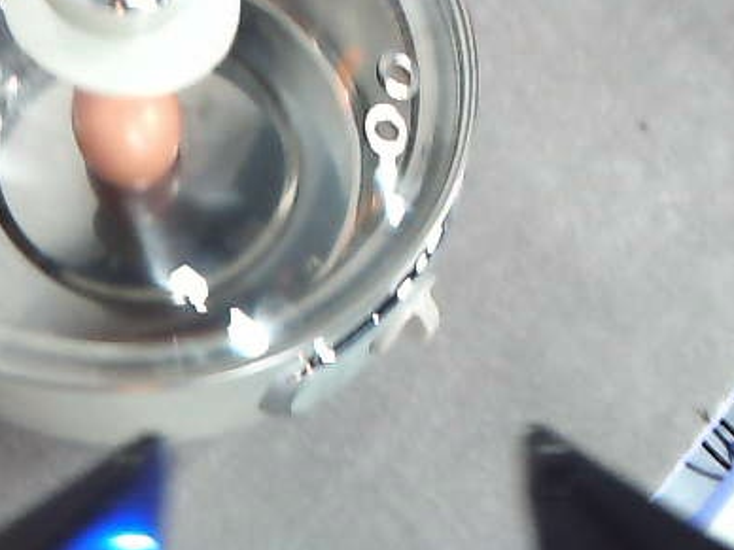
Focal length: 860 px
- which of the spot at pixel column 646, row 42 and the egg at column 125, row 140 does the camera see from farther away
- The spot at pixel column 646, row 42.
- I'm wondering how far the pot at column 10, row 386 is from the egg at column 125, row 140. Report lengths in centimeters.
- Approximately 11.1 centimetres.
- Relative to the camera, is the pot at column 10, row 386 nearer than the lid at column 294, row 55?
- Yes.
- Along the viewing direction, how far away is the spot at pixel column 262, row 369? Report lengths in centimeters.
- Approximately 26.7 centimetres.
